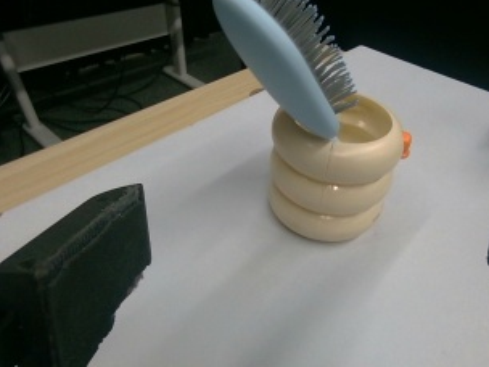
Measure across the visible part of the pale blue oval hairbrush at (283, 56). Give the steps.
Real size ≈ 4.2 cm
Edge pixels: (257, 77), (320, 29)
Apparent size = √((320 - 257)² + (77 - 29)²) = 79 px
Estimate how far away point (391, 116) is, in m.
0.268
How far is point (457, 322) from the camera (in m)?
0.254
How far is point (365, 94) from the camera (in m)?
0.510
